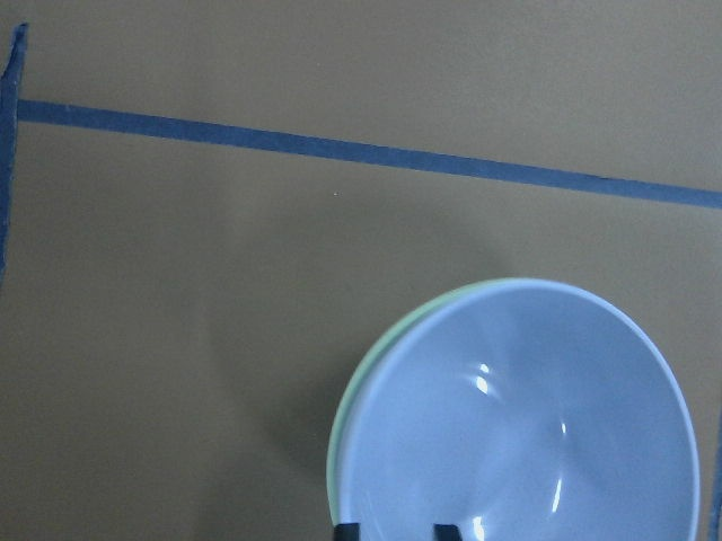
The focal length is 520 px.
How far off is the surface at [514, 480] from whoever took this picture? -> 259 mm
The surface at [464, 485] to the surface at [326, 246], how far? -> 136 mm
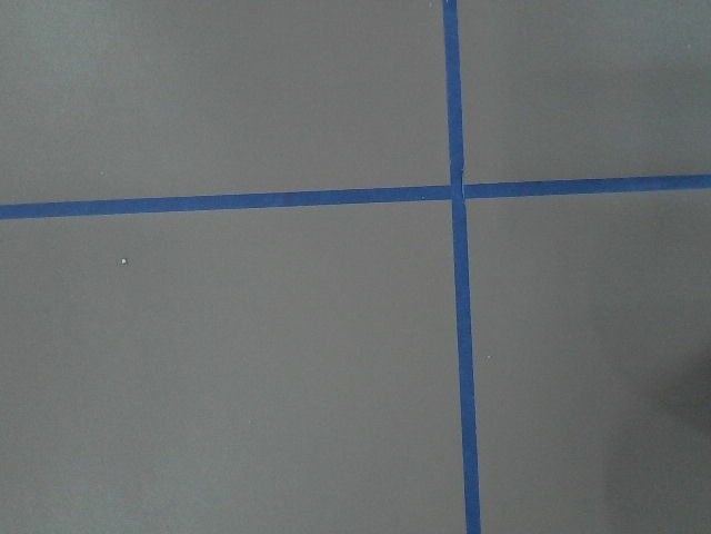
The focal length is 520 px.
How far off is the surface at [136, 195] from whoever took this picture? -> 357 mm
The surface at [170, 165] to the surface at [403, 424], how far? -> 241 mm
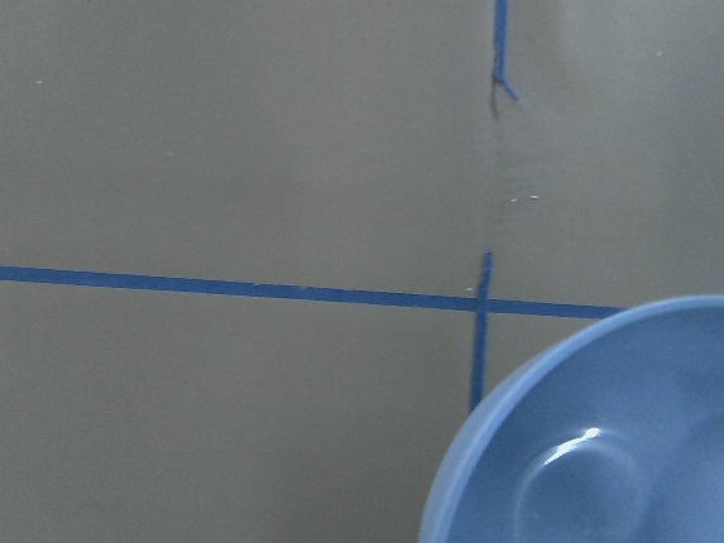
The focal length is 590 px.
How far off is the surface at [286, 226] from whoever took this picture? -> 425 mm
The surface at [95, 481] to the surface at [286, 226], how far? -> 217 mm
